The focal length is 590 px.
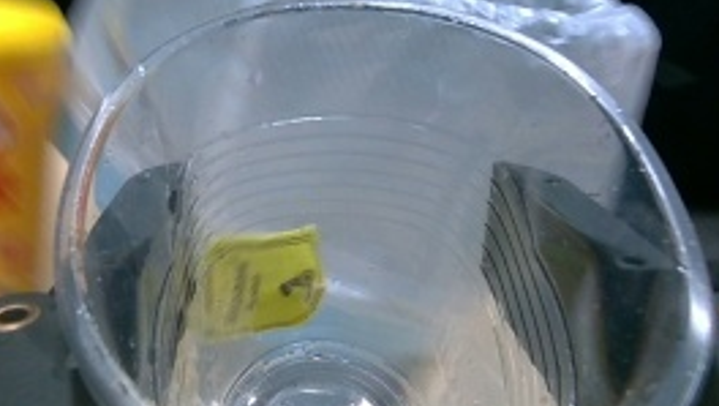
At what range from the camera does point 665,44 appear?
171.0 centimetres

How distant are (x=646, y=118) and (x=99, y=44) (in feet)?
6.126

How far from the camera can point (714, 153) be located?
2206 mm

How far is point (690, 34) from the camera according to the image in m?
1.769

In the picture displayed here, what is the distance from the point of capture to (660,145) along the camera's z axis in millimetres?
2055

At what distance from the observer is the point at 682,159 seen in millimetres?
2209

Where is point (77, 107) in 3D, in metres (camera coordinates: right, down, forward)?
(-0.132, -0.044, 0.261)

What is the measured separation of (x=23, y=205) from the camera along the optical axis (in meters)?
0.267

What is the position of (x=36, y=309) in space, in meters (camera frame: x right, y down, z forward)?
(-0.040, 0.013, 0.069)

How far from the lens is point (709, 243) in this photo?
230.9cm

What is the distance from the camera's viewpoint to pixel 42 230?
0.284m

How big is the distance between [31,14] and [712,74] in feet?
7.158

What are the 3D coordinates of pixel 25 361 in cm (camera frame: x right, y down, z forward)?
(-3.6, 1.7, 6.2)

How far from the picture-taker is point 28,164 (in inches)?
10.17
